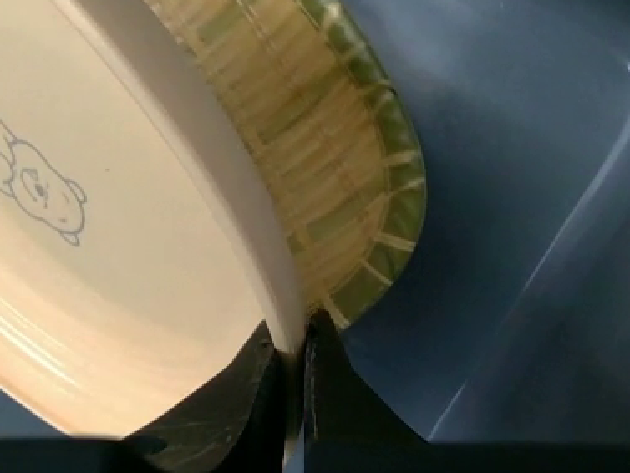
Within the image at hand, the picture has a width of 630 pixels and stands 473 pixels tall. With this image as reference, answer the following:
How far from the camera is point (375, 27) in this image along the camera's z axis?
0.253 metres

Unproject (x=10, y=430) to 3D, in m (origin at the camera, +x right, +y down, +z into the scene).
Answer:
(-0.137, 0.088, 0.296)

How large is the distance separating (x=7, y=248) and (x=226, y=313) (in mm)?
89

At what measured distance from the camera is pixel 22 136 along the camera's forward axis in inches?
6.34

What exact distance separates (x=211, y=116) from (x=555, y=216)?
0.554 feet

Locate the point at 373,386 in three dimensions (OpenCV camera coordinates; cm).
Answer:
(2.3, 5.8, 25.4)

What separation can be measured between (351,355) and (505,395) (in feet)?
0.196

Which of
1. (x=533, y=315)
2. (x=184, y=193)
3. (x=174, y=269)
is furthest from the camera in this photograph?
(x=533, y=315)

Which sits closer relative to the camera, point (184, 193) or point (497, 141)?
point (184, 193)

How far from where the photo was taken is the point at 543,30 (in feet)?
0.775

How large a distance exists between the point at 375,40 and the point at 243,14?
0.053 meters

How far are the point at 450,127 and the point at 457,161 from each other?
13 mm

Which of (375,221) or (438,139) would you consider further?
(438,139)

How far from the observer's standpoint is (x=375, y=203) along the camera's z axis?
22.7 centimetres

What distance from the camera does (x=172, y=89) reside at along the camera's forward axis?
9.7cm

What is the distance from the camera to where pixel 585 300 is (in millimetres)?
217

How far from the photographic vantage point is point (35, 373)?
0.216 metres

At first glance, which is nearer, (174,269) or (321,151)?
(174,269)

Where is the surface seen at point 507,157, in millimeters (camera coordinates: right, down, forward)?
(71, -29, 241)

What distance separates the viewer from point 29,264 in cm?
20.5

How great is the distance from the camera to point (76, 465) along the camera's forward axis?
34mm

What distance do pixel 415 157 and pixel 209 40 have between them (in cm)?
8.5

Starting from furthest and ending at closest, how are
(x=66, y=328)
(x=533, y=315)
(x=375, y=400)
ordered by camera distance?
(x=533, y=315) → (x=66, y=328) → (x=375, y=400)
